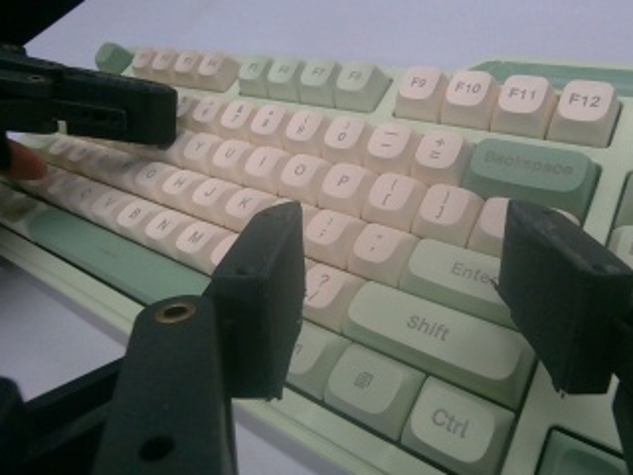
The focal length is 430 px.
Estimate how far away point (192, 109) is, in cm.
19.6
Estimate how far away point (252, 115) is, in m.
0.182
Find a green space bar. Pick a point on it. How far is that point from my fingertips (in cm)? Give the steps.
Where the fingertips would meet: at (407, 262), depth ≈ 11.2 cm
Green space bar: at (145, 274), depth ≈ 15.3 cm
Forward = object depth − fingertip depth = 15.3 − 11.2 = 4.1 cm
Right of the fingertips ≈ -9.0 cm
Down from the fingertips ≈ 0.7 cm
Distance = √(forward² + right² + down²) = √(4.1² + (-9.0)² + 0.7²) = 9.9 cm
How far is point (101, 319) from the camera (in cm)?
18.1
